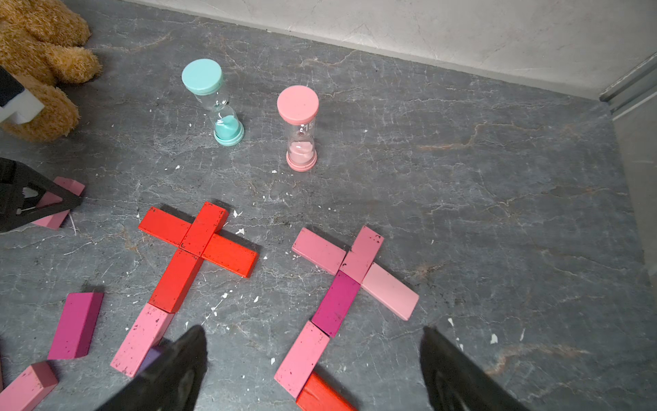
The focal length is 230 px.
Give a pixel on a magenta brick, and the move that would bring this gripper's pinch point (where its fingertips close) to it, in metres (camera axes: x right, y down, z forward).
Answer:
(336, 304), offset (0.021, 0.049, 0.155)

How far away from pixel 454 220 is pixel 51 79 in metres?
0.619

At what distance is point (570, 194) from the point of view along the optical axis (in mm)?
310

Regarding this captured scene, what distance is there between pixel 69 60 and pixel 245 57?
25.9 centimetres

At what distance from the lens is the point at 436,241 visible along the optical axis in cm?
28.8

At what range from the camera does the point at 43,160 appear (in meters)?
0.326

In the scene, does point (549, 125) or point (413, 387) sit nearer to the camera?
point (413, 387)

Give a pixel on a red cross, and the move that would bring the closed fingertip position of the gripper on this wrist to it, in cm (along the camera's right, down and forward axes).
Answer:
(199, 241), offset (-13.9, -1.1, 17.7)

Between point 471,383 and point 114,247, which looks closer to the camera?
point 471,383

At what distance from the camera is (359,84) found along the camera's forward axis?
1.239 feet

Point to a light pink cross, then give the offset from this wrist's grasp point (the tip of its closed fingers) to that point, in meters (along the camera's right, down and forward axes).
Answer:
(355,263), offset (0.044, 0.011, 0.168)

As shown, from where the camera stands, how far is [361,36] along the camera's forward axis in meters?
0.419

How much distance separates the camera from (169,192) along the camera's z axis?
12.22 inches

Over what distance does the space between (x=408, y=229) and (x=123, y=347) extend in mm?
338

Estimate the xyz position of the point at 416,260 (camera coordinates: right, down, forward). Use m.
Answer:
(0.122, 0.062, 0.280)

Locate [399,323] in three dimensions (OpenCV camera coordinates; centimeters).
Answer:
(9.3, 12.2, 25.6)

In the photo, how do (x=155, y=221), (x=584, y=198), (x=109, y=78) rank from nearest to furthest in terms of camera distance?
(x=155, y=221)
(x=584, y=198)
(x=109, y=78)

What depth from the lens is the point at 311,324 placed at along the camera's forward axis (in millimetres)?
244

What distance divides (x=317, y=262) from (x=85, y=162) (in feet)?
1.159

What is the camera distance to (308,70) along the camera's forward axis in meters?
0.389
